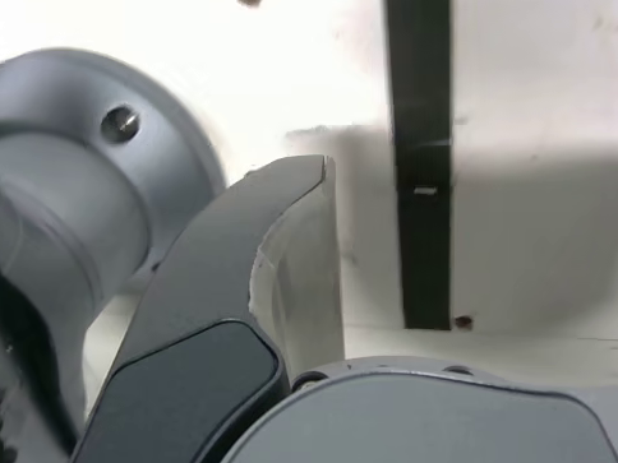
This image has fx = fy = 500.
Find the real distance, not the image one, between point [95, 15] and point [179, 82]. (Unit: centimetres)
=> around 3.4 centimetres
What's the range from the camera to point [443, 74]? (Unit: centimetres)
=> around 15.1 centimetres
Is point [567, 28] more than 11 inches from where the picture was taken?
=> nope
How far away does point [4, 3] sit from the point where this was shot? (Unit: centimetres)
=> around 16.8 centimetres
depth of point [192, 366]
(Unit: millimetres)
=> around 70 millimetres
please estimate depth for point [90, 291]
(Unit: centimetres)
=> around 15.2 centimetres
